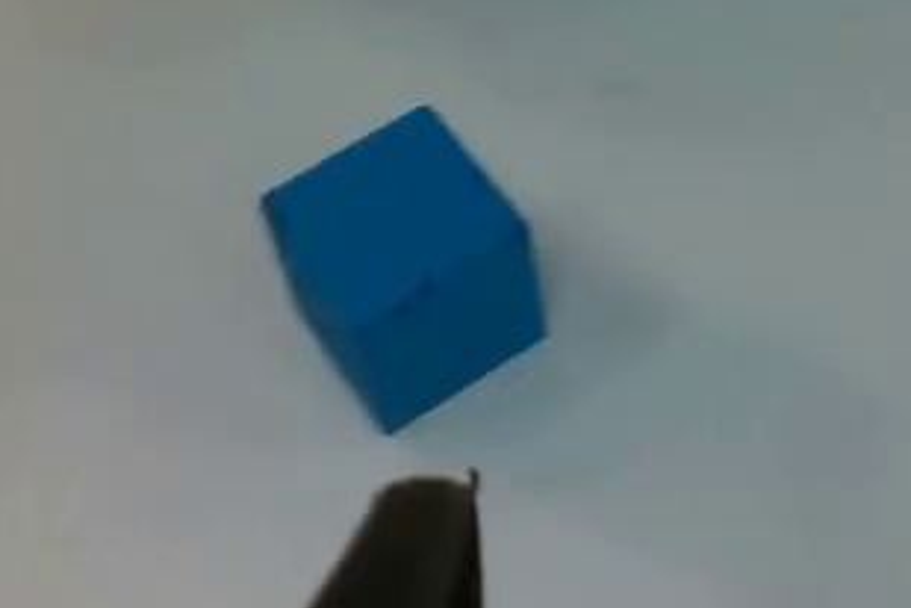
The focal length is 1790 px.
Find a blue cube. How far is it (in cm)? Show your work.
Pixel: (405, 258)
Edges: (339, 150), (480, 375)
Span in pixels = √((480 − 339)² + (375 − 150)²) = 266 px
Physical span ≈ 6.6 cm
Distance = focal length × physical span / span in pixels = 1790 × 6.6 / 266 = 44.4 cm
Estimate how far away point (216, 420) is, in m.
0.453
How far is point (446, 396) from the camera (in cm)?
44.9
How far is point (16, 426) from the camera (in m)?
0.458
